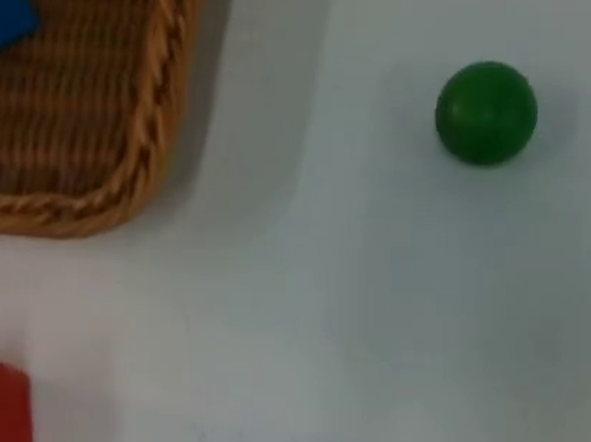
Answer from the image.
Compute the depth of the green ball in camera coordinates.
0.370 m

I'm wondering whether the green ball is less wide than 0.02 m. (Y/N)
N

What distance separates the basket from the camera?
0.392 m

